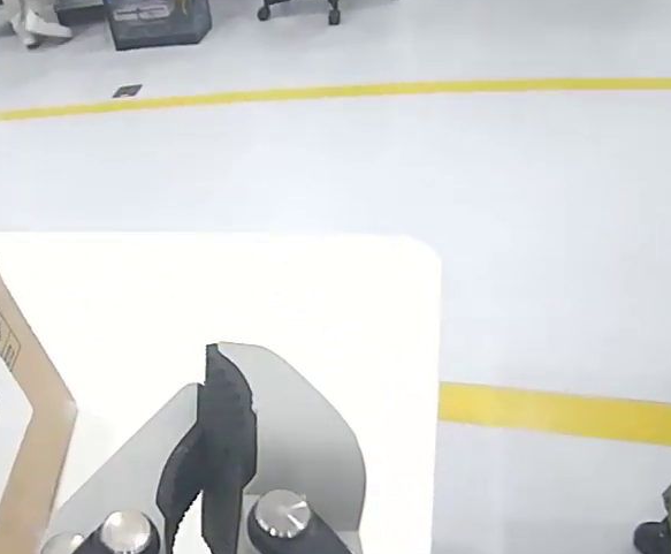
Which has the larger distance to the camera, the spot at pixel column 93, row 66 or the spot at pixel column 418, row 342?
the spot at pixel column 93, row 66

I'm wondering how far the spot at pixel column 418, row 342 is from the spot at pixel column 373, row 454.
4.6 inches

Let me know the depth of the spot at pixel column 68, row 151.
85.1 inches

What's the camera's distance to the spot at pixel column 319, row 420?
4.0 inches

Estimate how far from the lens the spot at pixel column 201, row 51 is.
110.7 inches

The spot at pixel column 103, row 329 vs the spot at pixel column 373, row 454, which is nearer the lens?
the spot at pixel column 373, row 454

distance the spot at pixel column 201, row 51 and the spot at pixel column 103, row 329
102.2 inches

